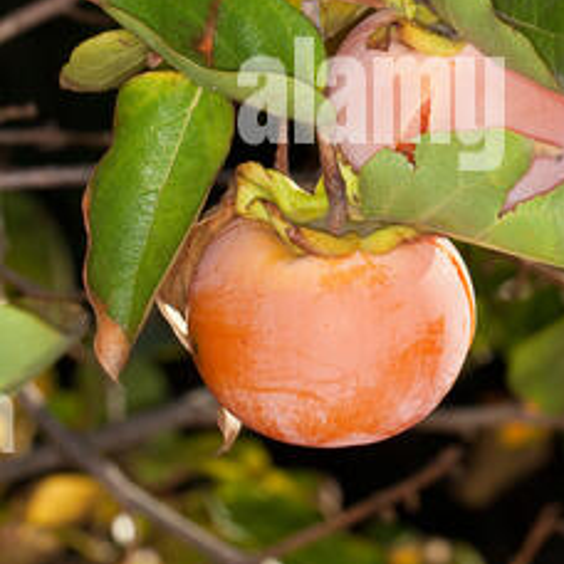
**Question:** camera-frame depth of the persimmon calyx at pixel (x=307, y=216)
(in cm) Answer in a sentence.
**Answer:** In camera coordinates, the persimmon calyx at pixel (x=307, y=216) has a depth of 64 cm.

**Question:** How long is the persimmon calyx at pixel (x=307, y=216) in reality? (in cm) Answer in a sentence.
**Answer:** The estimated length of the persimmon calyx at pixel (x=307, y=216) is 5 cm.

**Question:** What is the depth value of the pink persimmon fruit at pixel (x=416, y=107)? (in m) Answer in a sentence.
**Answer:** Relative to the camera, the pink persimmon fruit at pixel (x=416, y=107) sits at a depth of 0.61 m.

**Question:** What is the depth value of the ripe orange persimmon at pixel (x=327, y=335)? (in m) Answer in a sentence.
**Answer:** From the viewpoint of this photo, the ripe orange persimmon at pixel (x=327, y=335) is 0.61 m away.

